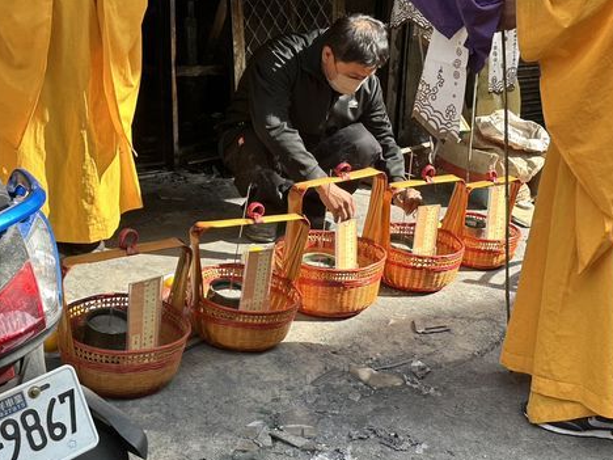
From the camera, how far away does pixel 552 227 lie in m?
2.66

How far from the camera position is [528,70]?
723 centimetres

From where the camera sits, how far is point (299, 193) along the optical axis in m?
3.22

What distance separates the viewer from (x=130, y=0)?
308 centimetres

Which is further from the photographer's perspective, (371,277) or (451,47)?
(371,277)

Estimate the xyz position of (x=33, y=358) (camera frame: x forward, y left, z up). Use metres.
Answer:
(1.72, 0.60, -0.28)

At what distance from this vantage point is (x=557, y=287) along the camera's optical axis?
263 cm

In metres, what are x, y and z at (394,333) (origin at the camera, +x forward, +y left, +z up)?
(3.44, -0.39, -0.45)

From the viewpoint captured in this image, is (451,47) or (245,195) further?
(245,195)

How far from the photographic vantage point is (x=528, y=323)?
2.86 meters

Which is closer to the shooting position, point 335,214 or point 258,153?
point 335,214

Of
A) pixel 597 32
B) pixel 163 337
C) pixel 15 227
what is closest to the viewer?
pixel 15 227

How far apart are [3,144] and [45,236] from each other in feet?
5.08

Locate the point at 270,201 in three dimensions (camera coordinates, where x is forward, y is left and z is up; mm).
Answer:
(4296, 197, 158)

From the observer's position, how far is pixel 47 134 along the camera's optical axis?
124 inches

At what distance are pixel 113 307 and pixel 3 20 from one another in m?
1.12

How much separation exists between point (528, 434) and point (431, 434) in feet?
1.12

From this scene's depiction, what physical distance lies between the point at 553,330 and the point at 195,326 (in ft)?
4.46

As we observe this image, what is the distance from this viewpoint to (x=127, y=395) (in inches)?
106

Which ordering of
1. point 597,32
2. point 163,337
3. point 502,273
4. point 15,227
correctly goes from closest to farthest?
1. point 15,227
2. point 597,32
3. point 163,337
4. point 502,273

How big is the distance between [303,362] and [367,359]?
27 cm

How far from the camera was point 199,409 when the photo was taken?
8.93 feet

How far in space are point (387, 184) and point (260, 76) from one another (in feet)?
3.00
